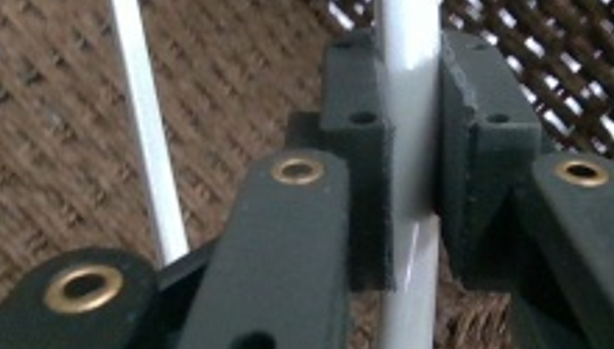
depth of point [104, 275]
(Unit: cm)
6.8
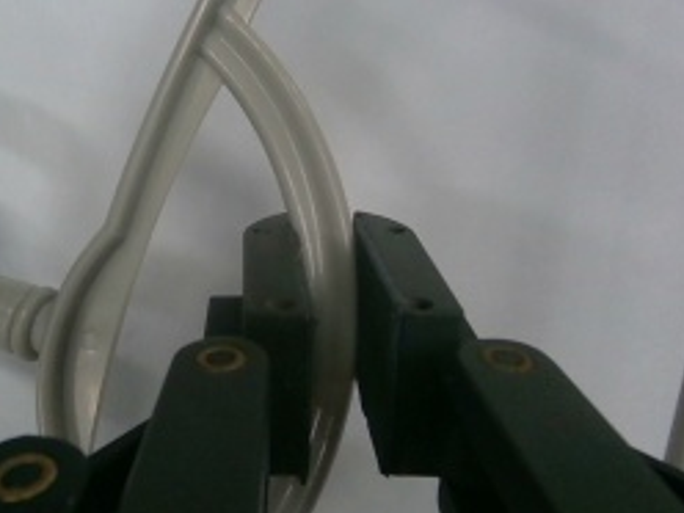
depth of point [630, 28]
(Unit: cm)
15.0
